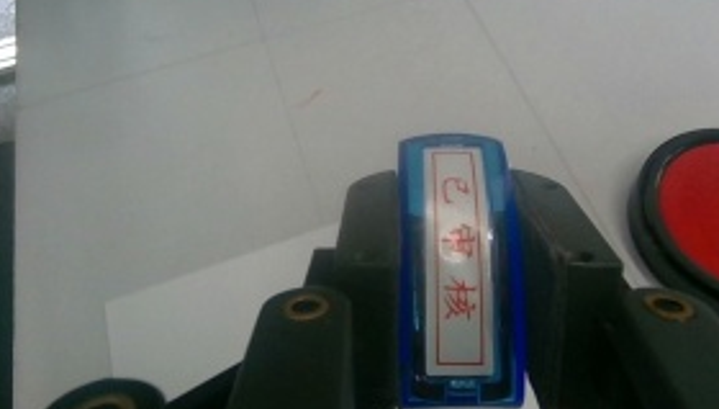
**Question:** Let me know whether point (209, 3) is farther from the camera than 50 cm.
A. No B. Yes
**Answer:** A

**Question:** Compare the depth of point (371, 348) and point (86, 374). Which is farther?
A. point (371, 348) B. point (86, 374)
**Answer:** B

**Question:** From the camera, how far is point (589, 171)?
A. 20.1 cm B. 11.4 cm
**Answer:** A

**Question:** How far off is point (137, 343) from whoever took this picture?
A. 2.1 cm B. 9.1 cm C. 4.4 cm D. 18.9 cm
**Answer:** D

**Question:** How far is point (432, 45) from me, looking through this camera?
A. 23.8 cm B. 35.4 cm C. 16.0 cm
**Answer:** A

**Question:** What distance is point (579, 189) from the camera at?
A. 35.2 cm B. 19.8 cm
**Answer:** B

